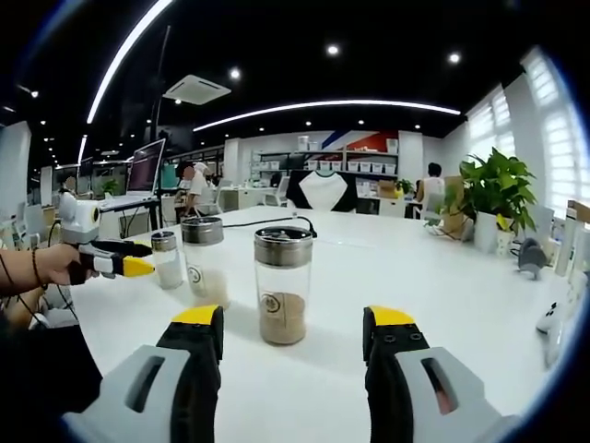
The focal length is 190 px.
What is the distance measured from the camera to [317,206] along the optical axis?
1243 mm

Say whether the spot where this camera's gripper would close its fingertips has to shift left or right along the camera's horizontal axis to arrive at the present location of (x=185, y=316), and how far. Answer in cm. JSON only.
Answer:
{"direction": "left", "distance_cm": 7.0}

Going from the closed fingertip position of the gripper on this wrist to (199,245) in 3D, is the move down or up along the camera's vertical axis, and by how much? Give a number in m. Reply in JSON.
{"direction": "up", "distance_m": 0.027}

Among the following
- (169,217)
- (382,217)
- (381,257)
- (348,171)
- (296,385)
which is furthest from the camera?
(348,171)

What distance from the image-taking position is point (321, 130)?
5080mm

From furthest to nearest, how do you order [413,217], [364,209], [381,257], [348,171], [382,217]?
[348,171] → [364,209] → [413,217] → [382,217] → [381,257]

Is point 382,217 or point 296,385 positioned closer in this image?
point 296,385

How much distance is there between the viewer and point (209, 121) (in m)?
4.222

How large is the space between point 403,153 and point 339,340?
17.211 ft

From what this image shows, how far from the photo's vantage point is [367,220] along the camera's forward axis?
923 millimetres

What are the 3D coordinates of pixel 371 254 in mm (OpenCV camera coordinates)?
(197, 84, 459)

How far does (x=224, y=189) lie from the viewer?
3.603 metres

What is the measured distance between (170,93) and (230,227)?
3.179 metres

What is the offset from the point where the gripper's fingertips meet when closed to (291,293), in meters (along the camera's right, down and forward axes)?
(-0.012, 0.010, 0.039)

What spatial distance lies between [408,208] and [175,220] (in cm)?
323.7

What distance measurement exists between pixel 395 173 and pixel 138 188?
5002mm

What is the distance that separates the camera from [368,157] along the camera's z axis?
15.228 feet

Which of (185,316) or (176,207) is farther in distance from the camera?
(176,207)

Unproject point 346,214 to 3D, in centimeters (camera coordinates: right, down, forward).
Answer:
(30.3, -3.7, 108.2)

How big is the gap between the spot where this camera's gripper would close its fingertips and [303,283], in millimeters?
44

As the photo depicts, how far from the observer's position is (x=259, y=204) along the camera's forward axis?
3704 millimetres

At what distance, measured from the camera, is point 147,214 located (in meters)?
1.471

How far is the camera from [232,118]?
405.8cm

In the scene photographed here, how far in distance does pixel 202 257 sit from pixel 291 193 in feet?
3.589

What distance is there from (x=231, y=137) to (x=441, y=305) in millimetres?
6531

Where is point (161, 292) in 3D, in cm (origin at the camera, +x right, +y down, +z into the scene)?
(-21.2, 11.5, 24.7)

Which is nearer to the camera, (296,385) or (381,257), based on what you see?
(296,385)
